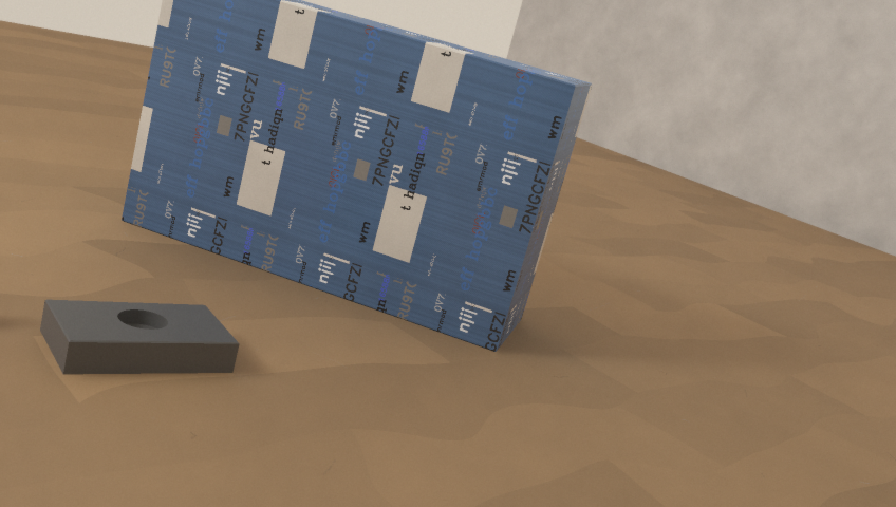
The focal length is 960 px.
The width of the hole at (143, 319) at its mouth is 0.8 in.
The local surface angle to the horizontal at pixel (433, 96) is 90 degrees.
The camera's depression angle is 14 degrees.
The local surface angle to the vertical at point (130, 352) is 0 degrees.
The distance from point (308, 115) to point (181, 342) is 6.6 in.
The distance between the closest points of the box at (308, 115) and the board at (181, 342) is 4.1 in.
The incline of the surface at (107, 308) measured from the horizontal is 0 degrees.
